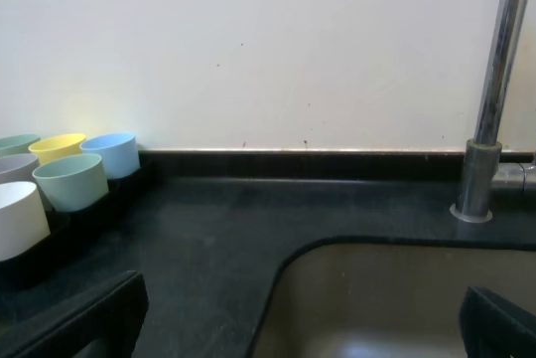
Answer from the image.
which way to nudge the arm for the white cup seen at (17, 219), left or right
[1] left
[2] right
1
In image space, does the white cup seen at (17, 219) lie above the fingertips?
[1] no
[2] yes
2
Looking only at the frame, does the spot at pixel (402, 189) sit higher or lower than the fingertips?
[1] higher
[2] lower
1
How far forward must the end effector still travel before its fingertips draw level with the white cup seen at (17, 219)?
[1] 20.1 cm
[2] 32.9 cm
1
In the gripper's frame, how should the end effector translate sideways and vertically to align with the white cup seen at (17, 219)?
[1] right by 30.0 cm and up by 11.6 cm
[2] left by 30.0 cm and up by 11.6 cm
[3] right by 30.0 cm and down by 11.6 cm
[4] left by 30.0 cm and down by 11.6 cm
4
